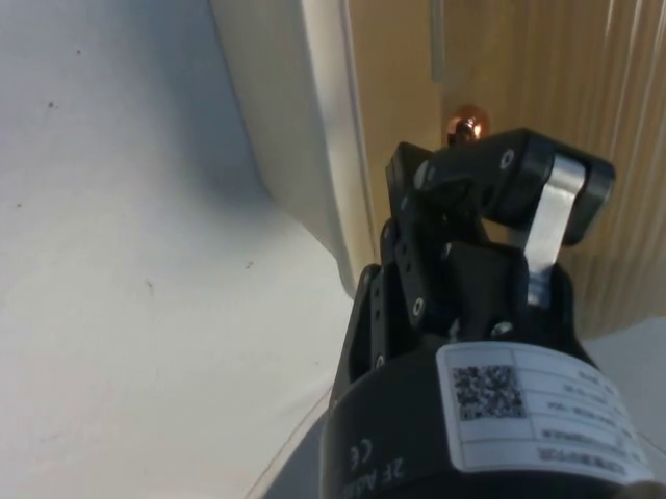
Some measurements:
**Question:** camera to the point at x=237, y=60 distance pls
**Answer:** 0.345 m

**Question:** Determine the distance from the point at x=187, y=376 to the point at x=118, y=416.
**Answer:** 0.058 m

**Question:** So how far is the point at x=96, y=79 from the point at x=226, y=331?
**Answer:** 0.226 m

